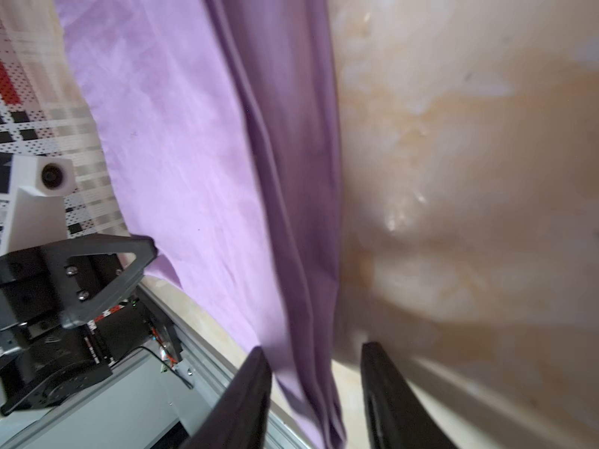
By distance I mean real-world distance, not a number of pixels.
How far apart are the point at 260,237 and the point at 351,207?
0.032 m

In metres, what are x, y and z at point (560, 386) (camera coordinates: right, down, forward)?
(0.064, 0.037, 0.059)

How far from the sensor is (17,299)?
20.1cm

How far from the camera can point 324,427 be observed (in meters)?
0.091

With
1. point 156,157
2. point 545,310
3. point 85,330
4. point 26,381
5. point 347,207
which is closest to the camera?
point 545,310

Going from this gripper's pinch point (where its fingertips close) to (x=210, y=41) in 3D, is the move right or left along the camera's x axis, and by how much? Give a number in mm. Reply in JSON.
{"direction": "left", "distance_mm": 28}

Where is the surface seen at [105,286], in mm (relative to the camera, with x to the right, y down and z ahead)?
(-179, 53, 242)

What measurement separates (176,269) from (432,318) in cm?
19.8

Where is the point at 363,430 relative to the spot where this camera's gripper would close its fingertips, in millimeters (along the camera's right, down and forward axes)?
(26, 45, 28)

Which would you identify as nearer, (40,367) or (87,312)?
(87,312)

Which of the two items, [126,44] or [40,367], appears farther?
[40,367]

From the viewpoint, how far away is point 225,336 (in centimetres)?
21.7

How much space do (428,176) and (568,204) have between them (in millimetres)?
27

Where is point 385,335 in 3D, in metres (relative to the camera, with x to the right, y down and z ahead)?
(0.032, 0.038, 0.092)

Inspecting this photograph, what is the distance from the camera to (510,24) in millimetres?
44

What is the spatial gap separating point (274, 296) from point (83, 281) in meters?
0.225

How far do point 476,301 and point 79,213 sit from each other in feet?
2.393

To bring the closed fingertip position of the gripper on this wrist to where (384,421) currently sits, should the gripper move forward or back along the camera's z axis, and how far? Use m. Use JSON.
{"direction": "back", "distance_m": 0.023}

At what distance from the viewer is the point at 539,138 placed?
4.7 cm

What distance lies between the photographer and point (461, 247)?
6.4 centimetres

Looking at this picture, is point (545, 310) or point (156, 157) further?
point (156, 157)

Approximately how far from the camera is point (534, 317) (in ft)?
0.191

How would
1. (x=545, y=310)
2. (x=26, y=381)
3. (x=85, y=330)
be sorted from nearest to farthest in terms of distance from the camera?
1. (x=545, y=310)
2. (x=26, y=381)
3. (x=85, y=330)

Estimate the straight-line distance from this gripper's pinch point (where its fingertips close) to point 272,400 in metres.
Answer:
0.126

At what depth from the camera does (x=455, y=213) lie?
0.204 feet

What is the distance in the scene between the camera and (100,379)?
14.08 inches
